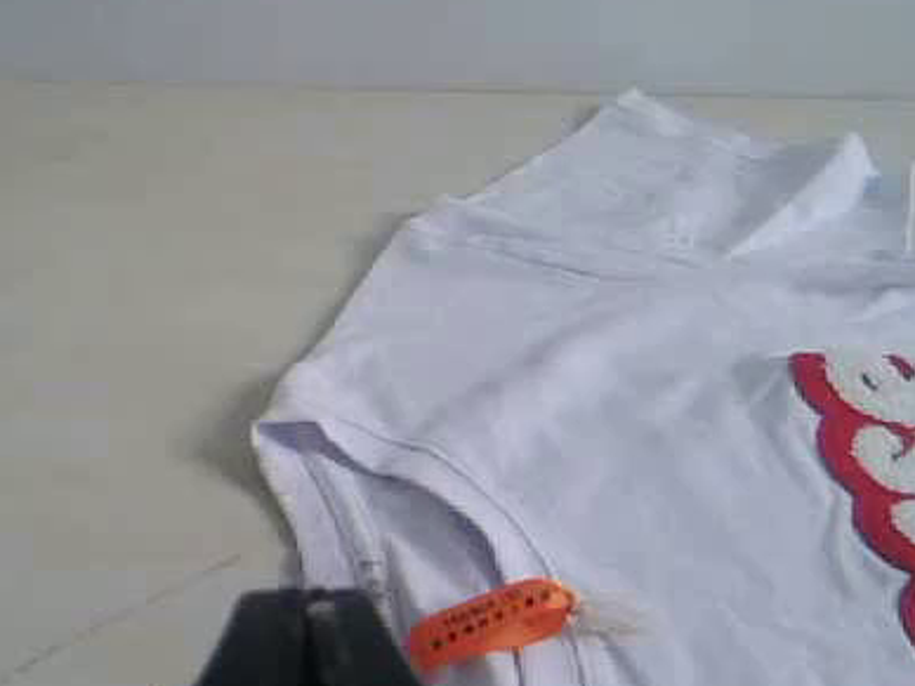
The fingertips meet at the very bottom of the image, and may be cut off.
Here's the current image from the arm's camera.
**The orange tag, left or right of the fingertips, and how much (m)? Round it. Reply in plain English.**
Looks like 0.05m to the right.

**Would the hand remain short of the orange tag following a 0.1m forward move along its axis?**
Yes

